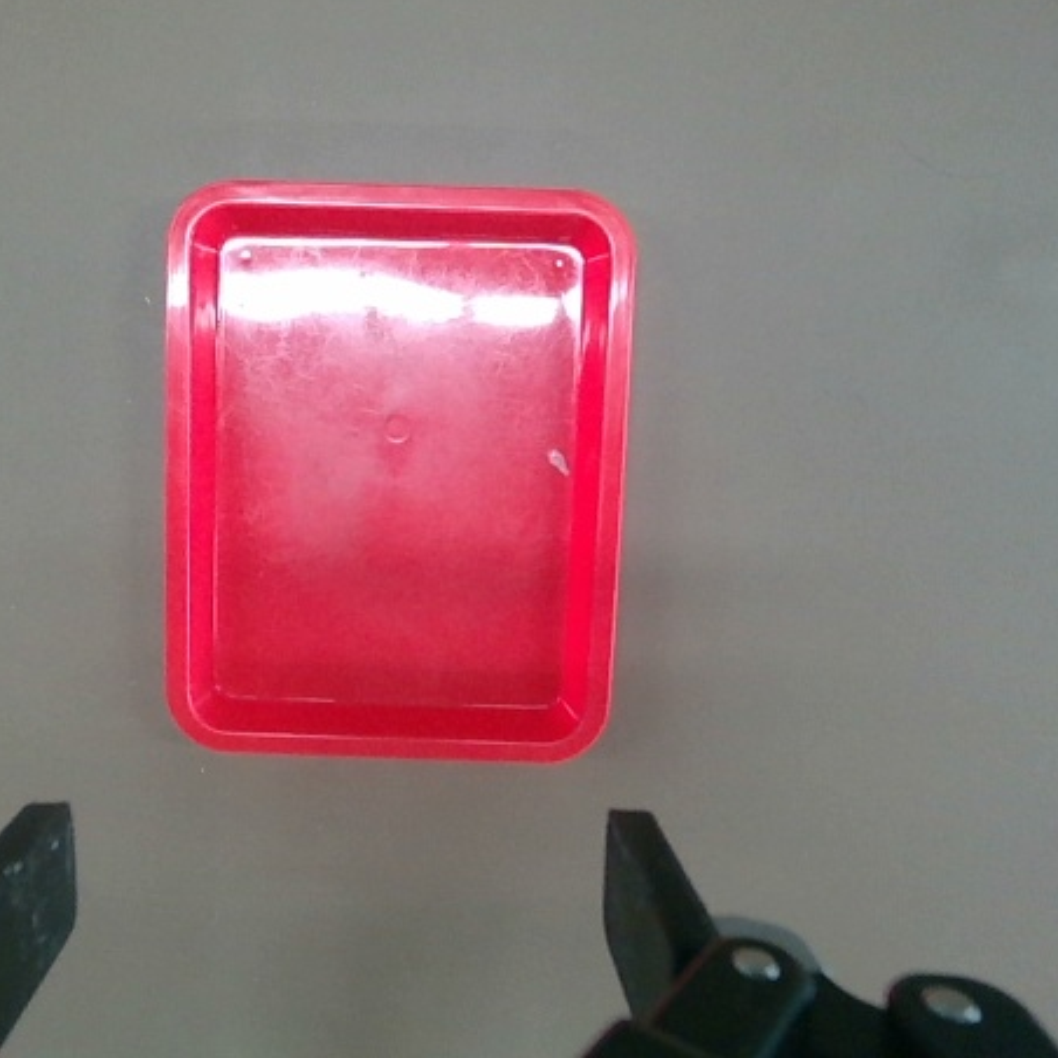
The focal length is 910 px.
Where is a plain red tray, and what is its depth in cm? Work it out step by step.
Position in the image: (399, 361)
Edges: (386, 754), (403, 188)
Apparent size = √((403 − 386)² + (754 − 188)²) = 566 px
Actual size ≈ 33.1 cm
Distance = focal length × actual size / apparent size = 910 × 33.1 / 566 = 53.2 cm
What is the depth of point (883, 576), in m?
0.560
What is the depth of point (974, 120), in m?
0.528
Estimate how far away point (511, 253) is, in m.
0.539
